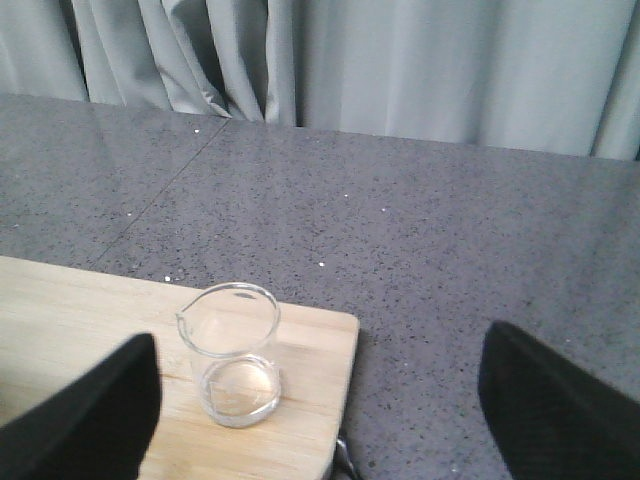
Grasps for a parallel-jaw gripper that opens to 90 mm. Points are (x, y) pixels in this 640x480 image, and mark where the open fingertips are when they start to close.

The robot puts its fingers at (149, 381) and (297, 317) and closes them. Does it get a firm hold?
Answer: Yes

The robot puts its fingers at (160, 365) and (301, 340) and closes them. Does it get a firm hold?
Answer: Yes

